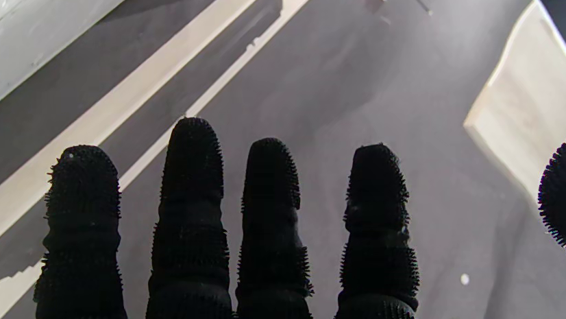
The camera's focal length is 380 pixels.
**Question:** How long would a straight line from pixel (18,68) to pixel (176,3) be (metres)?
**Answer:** 0.241 m

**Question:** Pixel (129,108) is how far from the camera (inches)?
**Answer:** 19.2 in

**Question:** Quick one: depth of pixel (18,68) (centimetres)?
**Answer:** 39.1 cm

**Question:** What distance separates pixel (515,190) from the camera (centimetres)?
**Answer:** 87.8 cm

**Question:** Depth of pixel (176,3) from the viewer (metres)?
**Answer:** 0.544 m

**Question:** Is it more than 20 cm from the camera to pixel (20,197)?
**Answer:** yes

